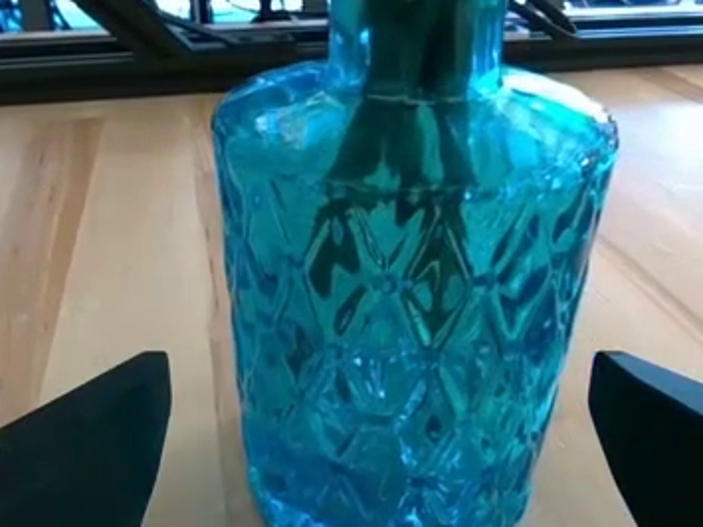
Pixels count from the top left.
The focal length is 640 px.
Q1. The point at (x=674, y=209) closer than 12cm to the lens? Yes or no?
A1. No

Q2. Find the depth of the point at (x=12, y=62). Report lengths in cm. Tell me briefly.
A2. The distance from the camera to the point at (x=12, y=62) is 35.5cm.

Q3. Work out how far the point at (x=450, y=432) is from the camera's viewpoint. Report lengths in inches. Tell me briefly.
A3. Seen from the camera, the point at (x=450, y=432) lies at a depth of 4.0in.

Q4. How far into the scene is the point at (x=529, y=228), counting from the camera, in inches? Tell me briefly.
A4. The range from the camera to the point at (x=529, y=228) is 3.4in.

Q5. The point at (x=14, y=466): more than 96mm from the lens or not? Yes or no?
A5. No

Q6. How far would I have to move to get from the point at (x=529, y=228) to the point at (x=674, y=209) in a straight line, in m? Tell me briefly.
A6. From the point at (x=529, y=228) to the point at (x=674, y=209) it is 0.203m.

